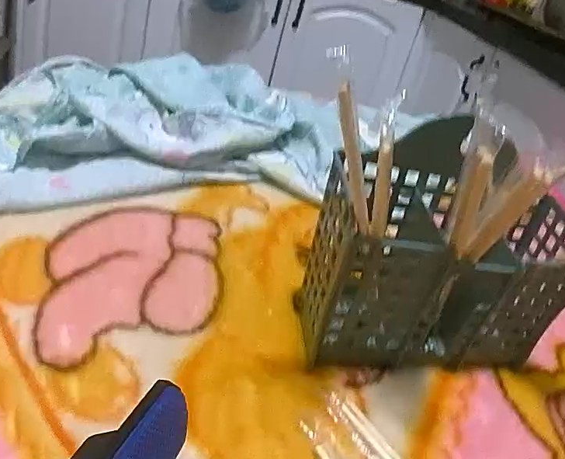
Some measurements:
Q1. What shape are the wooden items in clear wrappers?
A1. Long, thin sticks

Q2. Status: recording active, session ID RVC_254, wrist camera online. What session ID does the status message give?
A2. The session ID is RVC_254.

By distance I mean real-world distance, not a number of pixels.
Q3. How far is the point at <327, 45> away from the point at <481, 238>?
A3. About 50 inches apart.

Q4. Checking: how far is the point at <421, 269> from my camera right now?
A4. Looks like 10 inches.

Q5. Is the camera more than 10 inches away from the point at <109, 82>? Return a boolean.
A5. true

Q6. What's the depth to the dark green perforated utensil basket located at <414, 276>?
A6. 10 inches.

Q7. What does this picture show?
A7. A dark utensil holder with wrapped wooden chopsticks stands on a colourful patterned cloth, with a crumpled light blue cloth behind it and white cabinets in the background.

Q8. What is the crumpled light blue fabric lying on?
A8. The colourful patterned cloth

